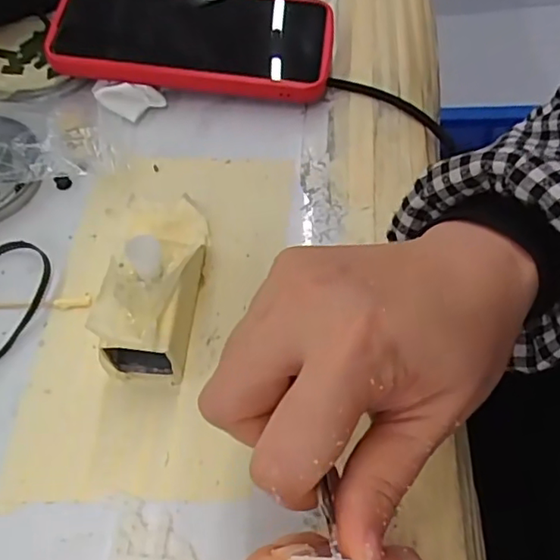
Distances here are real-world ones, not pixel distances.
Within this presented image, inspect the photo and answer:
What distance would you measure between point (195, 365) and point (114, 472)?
58 mm

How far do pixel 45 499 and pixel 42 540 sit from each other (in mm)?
16

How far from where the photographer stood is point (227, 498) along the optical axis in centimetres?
23.9

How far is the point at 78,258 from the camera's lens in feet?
1.016

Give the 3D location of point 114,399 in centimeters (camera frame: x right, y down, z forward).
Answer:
(-7.5, 5.5, 26.3)

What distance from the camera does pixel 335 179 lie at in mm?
335

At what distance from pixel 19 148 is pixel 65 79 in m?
0.063

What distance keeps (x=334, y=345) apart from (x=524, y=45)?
2.038ft

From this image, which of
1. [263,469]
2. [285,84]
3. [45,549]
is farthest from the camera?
[285,84]

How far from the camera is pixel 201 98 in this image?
369mm

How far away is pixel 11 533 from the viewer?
0.234 m

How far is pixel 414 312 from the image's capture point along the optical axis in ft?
0.547

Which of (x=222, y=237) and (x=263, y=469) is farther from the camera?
(x=222, y=237)

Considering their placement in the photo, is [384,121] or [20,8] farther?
[20,8]

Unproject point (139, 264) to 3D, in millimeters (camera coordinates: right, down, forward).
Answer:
(-61, -6, 257)

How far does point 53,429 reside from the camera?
0.847 feet

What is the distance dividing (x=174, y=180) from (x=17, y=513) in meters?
0.187

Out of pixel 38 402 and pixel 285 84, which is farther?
pixel 285 84

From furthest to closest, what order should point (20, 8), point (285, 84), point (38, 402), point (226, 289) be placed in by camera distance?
point (20, 8) → point (285, 84) → point (226, 289) → point (38, 402)

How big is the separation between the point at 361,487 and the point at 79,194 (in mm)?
239

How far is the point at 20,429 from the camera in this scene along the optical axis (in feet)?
0.850

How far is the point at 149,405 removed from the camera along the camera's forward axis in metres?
0.263

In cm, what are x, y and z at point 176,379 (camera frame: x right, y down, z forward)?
(-4.8, 4.6, 26.7)
